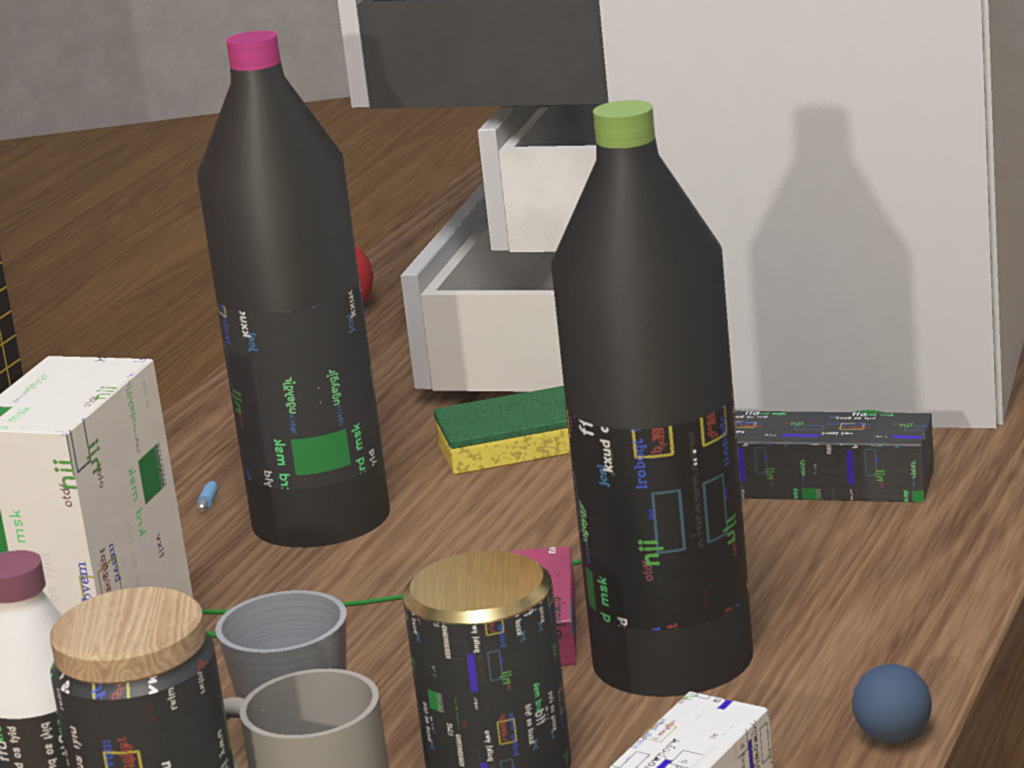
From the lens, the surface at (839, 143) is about 5.2 ft away.
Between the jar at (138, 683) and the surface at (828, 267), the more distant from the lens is the surface at (828, 267).
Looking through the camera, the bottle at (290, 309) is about 5.0 ft away.
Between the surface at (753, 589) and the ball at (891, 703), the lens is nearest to the ball at (891, 703).
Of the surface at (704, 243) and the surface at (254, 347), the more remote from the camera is the surface at (254, 347).
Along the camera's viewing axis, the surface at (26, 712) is 4.0 ft out.
